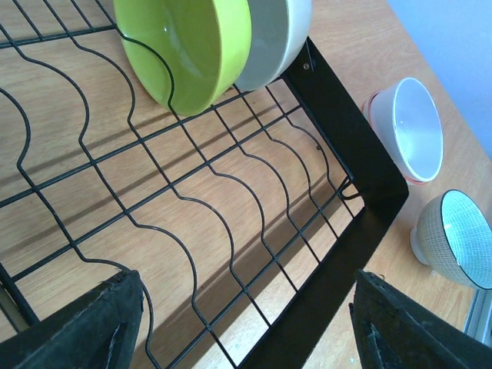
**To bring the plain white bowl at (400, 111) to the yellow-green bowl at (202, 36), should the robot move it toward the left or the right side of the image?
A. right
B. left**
B

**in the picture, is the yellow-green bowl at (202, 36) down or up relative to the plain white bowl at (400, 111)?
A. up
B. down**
A

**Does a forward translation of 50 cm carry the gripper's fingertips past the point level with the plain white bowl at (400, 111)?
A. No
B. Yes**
B

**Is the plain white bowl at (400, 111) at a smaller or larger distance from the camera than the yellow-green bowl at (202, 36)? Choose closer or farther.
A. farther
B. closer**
A

